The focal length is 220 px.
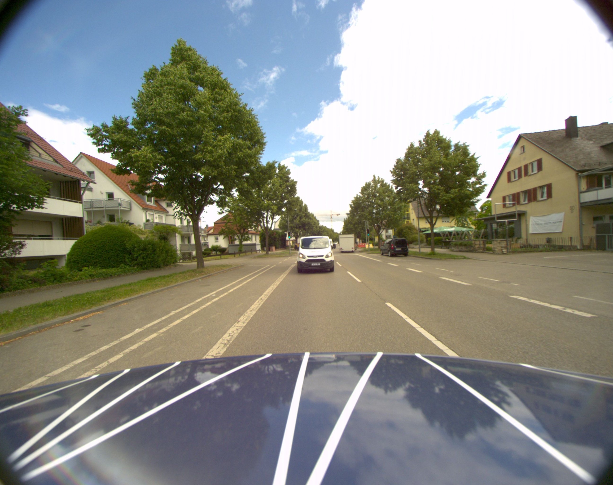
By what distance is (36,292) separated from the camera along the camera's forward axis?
292 inches

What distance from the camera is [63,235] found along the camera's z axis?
16307 millimetres

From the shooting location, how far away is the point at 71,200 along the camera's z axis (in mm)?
16304

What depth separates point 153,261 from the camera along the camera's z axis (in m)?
12.7

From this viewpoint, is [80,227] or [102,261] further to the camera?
[80,227]

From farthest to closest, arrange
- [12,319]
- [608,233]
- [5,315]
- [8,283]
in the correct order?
1. [608,233]
2. [8,283]
3. [5,315]
4. [12,319]

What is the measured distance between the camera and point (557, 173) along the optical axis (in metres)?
18.9

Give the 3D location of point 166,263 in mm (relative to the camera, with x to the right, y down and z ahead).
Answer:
(-9085, 1172, 13835)

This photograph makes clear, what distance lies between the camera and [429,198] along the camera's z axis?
17086 millimetres

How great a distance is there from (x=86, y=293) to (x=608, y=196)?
3097 cm

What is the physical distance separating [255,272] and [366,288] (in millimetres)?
7402

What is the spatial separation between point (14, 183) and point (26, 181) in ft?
5.92

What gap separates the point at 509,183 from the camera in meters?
24.4

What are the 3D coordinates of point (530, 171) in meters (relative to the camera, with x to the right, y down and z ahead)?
(22.44, -7.37, 21.65)

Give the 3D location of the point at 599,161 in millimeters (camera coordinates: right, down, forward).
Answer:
(23610, -6733, 17416)

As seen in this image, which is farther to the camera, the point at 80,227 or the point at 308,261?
the point at 80,227

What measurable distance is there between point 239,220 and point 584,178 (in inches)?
1379

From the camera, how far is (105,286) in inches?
353

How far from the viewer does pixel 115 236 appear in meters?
12.1

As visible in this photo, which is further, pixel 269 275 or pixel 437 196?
pixel 437 196

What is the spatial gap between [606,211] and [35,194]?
113 ft

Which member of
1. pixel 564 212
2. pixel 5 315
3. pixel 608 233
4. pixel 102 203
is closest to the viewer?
pixel 5 315

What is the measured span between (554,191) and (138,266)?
108 feet
